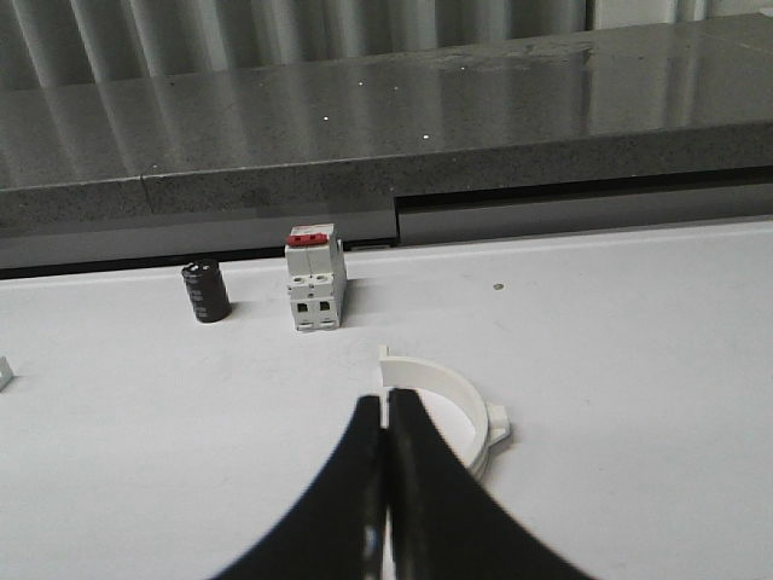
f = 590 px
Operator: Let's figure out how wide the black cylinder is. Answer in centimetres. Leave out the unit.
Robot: 3.0
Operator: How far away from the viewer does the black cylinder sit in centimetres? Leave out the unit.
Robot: 48.8
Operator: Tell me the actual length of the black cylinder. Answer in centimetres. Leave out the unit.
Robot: 5.2
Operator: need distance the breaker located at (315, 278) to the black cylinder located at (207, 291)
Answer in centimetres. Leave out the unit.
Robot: 9.7
